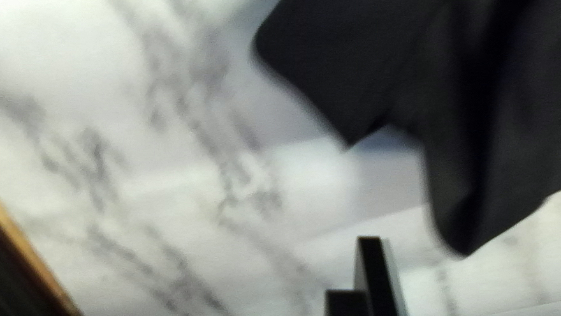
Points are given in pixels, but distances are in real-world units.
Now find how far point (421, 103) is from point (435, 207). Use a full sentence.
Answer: Point (435, 207) and point (421, 103) are 5.0cm apart.
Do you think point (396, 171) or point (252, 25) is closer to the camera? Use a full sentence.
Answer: Between point (396, 171) and point (252, 25), the one more in the foreground is point (252, 25).
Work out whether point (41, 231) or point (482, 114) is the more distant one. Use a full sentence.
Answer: Depth comparison of point (41, 231) and point (482, 114): the farther is point (41, 231).
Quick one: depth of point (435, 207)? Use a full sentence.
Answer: The camera depth at point (435, 207) is 25.7cm.
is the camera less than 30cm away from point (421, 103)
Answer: Yes
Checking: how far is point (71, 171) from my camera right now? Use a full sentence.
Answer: The range from the camera to point (71, 171) is 25.9cm.
